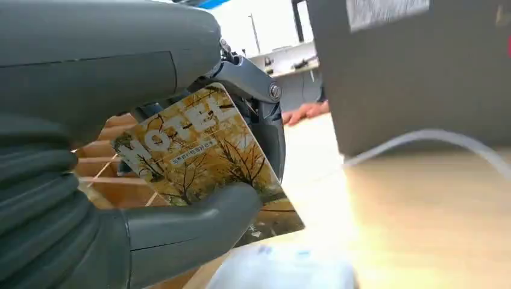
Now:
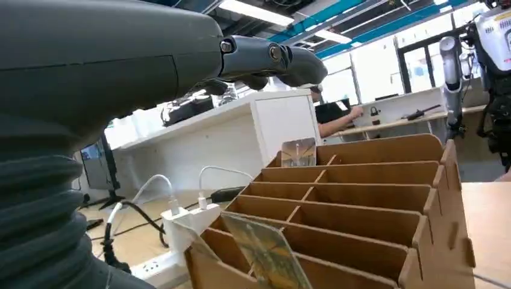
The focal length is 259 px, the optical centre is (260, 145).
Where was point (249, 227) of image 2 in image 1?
moved
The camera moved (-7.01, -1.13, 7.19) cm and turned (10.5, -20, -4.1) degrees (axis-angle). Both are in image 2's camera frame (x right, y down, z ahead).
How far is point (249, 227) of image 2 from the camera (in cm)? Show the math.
Same point in image 1: it moved, so can't triangulate
Depth by eye ≈ 14.0 cm
